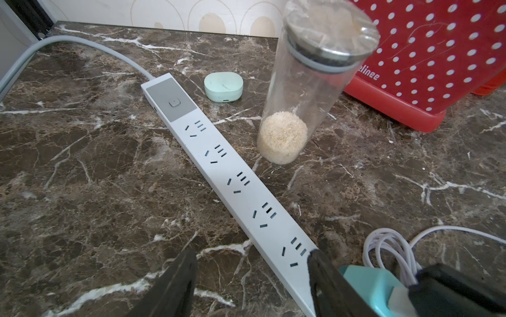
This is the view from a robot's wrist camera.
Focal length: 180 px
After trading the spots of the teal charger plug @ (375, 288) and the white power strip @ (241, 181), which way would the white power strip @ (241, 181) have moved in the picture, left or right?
Right.
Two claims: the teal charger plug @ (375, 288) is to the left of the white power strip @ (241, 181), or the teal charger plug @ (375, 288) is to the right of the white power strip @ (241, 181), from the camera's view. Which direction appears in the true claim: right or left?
Right.
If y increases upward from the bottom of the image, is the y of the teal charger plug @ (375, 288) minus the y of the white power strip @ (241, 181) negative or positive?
Negative.
